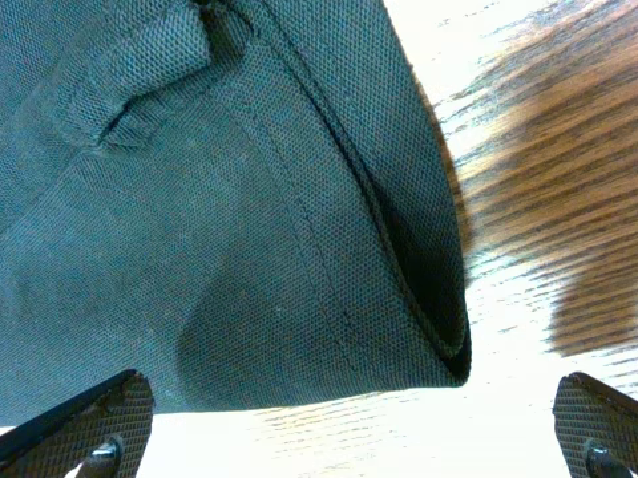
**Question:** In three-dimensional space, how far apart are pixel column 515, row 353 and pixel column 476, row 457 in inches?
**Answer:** 1.5 inches.

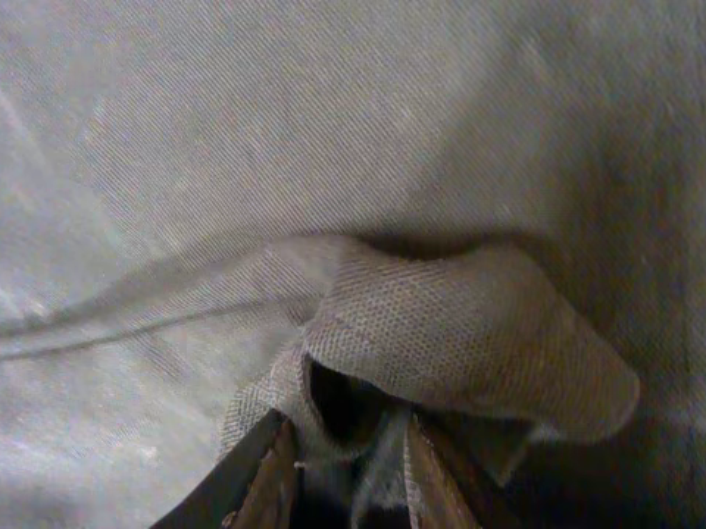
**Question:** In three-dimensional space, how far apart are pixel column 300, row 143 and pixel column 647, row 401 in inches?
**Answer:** 3.6 inches.

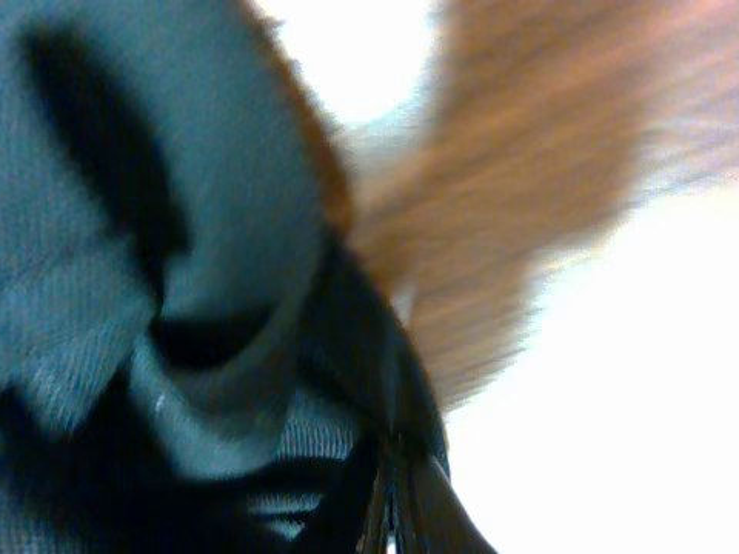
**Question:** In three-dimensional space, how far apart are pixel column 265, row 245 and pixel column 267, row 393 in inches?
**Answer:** 1.1 inches.

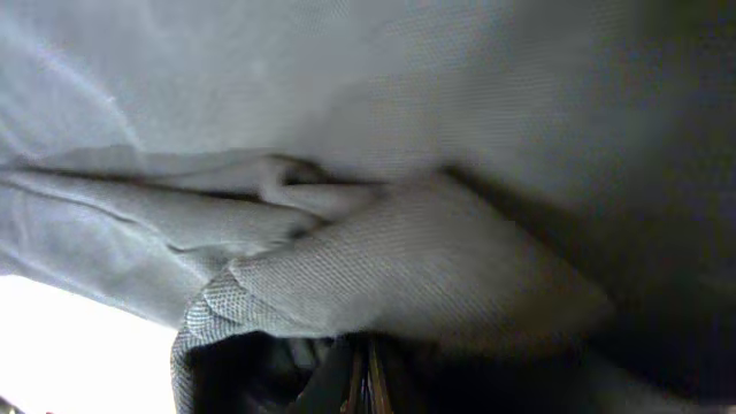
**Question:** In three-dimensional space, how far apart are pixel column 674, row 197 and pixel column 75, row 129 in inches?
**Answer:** 8.0 inches.

